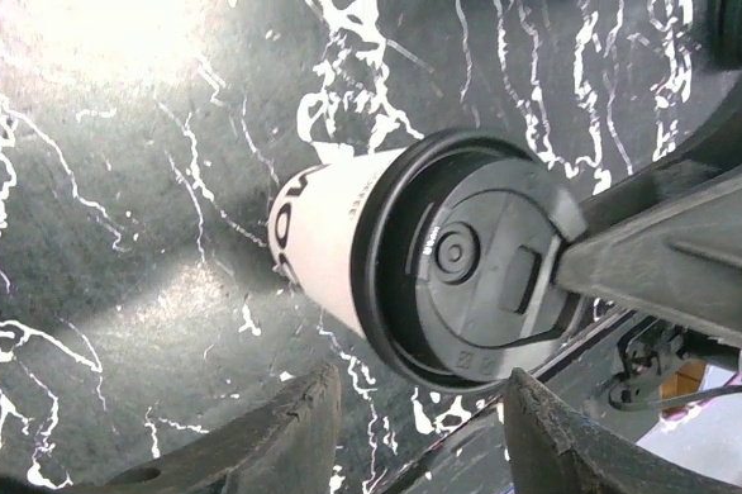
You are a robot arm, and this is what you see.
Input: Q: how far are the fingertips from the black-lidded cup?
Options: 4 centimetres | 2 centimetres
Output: 4 centimetres
